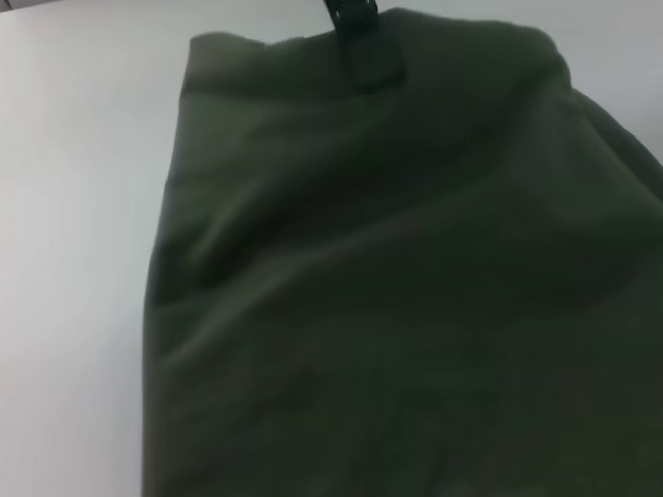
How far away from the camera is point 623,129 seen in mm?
381

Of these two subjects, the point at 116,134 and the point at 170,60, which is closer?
the point at 116,134

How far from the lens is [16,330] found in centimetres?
33.9

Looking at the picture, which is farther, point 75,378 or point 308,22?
point 308,22

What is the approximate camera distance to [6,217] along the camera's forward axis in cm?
41.3

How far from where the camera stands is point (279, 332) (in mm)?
300

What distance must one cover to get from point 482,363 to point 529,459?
1.71 inches

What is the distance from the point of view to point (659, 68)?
440 mm

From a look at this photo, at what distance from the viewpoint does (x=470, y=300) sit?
0.995 ft

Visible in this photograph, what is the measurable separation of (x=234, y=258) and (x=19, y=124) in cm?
24.8

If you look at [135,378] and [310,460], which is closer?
[310,460]

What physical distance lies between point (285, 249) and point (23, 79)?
32.8 centimetres

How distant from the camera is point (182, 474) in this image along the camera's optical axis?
0.261 m

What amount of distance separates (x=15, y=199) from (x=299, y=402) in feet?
0.783

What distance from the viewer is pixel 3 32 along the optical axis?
63.9 cm

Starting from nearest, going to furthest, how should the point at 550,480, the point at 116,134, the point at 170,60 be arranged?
the point at 550,480, the point at 116,134, the point at 170,60

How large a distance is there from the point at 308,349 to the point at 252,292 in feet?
0.130

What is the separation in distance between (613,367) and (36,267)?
270mm

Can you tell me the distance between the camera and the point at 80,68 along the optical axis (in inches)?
21.99

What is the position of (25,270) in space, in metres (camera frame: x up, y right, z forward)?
(-0.010, -0.150, 0.373)

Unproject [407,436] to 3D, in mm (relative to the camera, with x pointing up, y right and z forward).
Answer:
(-65, 27, 260)

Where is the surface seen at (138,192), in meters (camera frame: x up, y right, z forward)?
(0.031, -0.106, 0.414)

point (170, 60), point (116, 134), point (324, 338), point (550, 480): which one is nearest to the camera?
point (550, 480)
